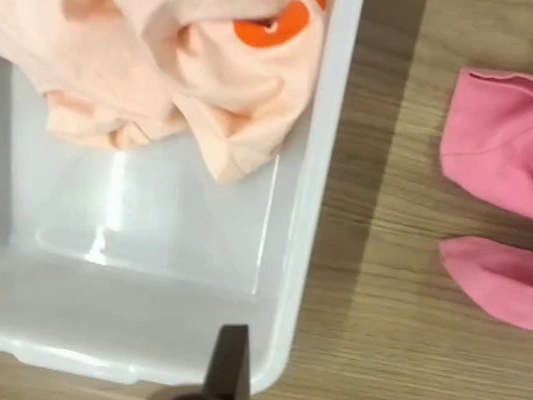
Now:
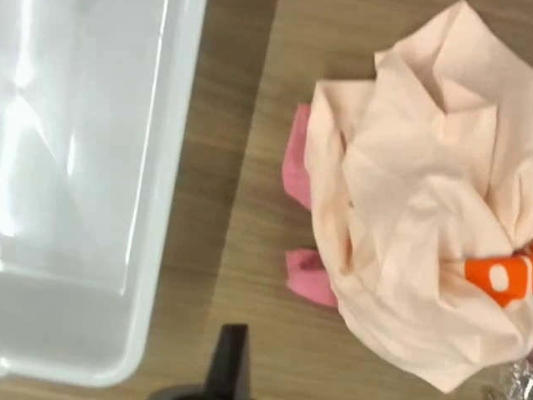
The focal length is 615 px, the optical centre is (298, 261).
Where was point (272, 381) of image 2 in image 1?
[419, 394]
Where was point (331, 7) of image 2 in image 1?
out of view
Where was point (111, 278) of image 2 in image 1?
[241, 278]
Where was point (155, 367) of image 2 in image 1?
[289, 377]
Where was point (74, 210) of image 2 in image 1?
[200, 202]
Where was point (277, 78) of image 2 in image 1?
[436, 38]
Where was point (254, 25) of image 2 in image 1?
out of view
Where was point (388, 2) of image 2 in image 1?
out of view
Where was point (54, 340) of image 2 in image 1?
[185, 344]
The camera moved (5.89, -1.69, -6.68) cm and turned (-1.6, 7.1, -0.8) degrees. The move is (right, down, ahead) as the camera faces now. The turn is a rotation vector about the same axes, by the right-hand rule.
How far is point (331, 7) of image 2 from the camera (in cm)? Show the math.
In image 1: out of view, so can't triangulate
Depth by eye ≈ 45.5 cm
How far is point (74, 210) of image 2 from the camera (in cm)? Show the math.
In image 1: (200, 202)
Lens distortion: small
Corrected for the turn = (200, 202) rotated by (1.6, -7.1, 0.8) degrees = (120, 181)
Parallax in x = 120 - 74 = 46 px
Pixels from centre = 120 - 298 = -178 px
Depth = (focal length * move right - pixels from centre * move ahead) / parallax = (615 * 5.89 - (-178) * (-6.68)) / 46 = (3622.35 - 1189.04) / 46 = 2433.31 / 46 = 52.9 cm
